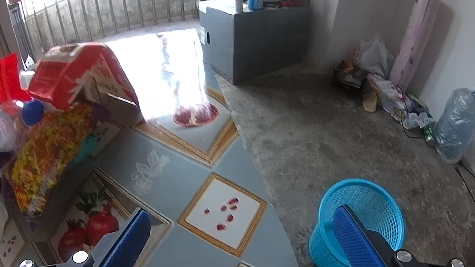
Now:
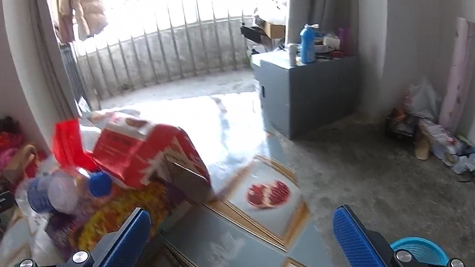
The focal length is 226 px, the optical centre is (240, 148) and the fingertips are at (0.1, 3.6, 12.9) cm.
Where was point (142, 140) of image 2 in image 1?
[71, 61]
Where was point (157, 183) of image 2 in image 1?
[85, 104]
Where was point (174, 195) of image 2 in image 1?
[100, 113]
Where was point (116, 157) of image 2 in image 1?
[49, 84]
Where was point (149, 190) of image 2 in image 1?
[76, 111]
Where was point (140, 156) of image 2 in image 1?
[68, 77]
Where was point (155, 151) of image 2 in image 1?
[82, 70]
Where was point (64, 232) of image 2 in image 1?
[1, 168]
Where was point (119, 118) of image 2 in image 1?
[54, 49]
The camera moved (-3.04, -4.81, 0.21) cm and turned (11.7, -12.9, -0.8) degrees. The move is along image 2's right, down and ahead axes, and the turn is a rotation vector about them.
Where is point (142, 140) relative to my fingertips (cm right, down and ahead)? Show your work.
Match in image 1: (71, 61)
Lens distortion: too large to triangulate
Depth ≈ 24.3 cm
Right of the camera ≈ -11.2 cm
Down from the camera ≈ -0.9 cm
From the fingertips = (right, down, depth) − fingertips = (-11.2, -0.9, 24.3) − (0.1, 3.6, 12.9) = (-11.3, -4.5, 11.4) cm
Between the fingers? no
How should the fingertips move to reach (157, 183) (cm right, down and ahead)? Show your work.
Match in image 1: (85, 104)
Lens distortion: too large to triangulate
Depth ≈ 26.0 cm
Right of the camera ≈ -10.1 cm
Down from the camera ≈ 4.3 cm
From the fingertips = (right, down, depth) − fingertips = (-10.1, 4.3, 26.0) − (0.1, 3.6, 12.9) = (-10.2, 0.7, 13.1) cm
Between the fingers? no
